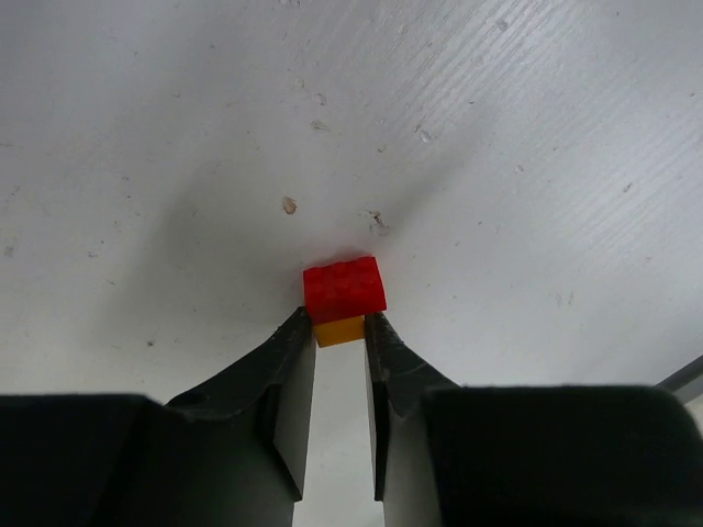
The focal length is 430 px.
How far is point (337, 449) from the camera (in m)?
0.20
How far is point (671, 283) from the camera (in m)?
0.17
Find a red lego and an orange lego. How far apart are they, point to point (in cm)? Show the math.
Red lego: pixel (344, 288), depth ≈ 12.9 cm
Orange lego: pixel (339, 329), depth ≈ 13.4 cm
Gap across the image ≈ 1.3 cm
Depth gap = 13.4 - 12.9 = 0.5 cm
Distance = √(gap across the image² + depth gap²) = √(1.3² + 0.5²) = 1.4 cm
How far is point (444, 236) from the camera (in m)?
0.14
